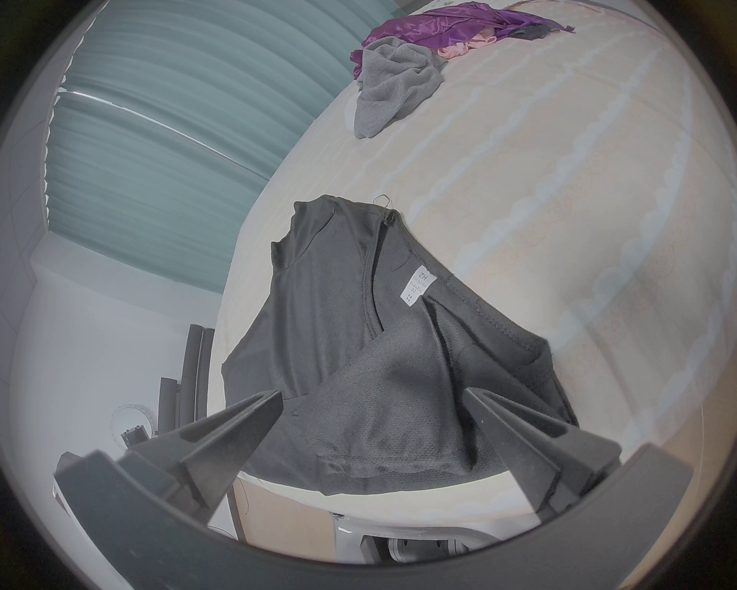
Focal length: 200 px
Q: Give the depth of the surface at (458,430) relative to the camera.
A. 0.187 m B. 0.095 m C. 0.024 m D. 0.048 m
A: B
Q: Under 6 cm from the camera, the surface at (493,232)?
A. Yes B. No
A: B
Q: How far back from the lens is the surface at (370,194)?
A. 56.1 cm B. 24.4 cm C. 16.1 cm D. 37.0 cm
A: B
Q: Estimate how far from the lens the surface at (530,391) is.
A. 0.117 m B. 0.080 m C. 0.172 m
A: B
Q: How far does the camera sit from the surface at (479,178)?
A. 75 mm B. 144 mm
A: B
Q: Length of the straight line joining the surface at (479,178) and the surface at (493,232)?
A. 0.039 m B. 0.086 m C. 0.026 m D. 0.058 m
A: D
